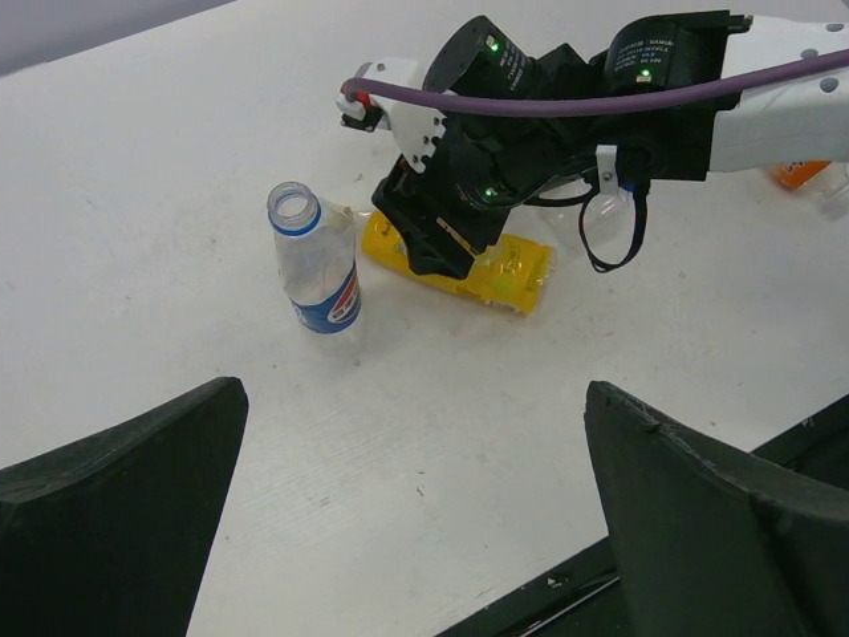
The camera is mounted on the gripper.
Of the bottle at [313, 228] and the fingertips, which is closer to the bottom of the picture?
the fingertips

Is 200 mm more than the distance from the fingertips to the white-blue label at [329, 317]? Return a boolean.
false

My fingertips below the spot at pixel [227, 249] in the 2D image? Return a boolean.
true

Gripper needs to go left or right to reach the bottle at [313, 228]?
left

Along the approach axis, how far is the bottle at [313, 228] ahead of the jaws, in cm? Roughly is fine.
18 cm

